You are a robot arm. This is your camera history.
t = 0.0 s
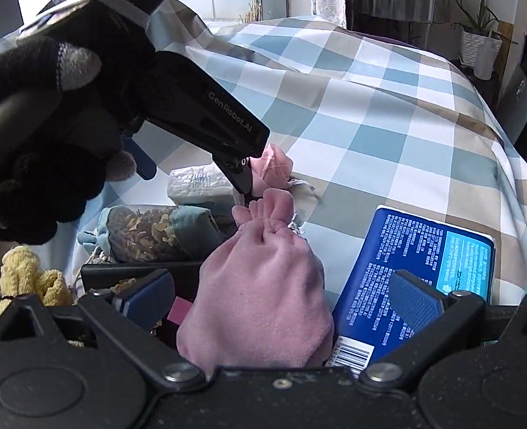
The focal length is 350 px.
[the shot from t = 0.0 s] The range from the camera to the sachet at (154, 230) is 250 mm.
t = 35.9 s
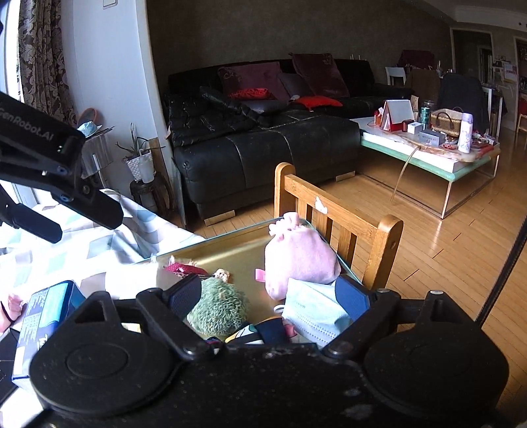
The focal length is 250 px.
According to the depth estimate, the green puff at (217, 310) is 208 mm from the camera.
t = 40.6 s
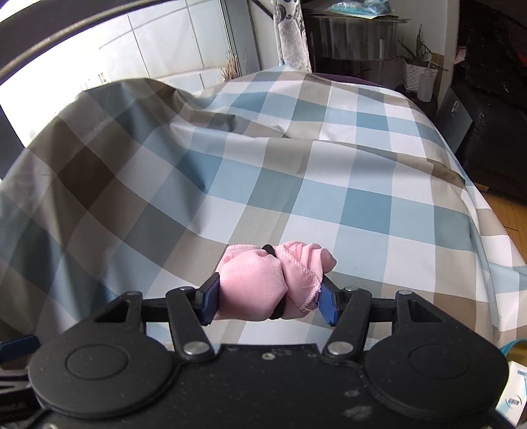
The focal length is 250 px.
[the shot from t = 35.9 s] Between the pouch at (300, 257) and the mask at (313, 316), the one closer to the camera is the mask.
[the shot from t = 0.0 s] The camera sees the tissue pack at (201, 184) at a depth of 259 mm.
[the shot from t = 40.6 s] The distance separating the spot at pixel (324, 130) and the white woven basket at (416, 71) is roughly 630 mm.
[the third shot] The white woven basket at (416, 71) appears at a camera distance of 653 mm.
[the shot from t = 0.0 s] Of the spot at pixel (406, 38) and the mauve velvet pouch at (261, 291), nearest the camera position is the mauve velvet pouch at (261, 291).
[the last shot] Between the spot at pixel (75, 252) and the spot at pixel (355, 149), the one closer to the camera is the spot at pixel (75, 252).
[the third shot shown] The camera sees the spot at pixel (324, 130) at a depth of 398 mm.
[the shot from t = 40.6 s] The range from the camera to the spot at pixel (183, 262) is 279 mm.
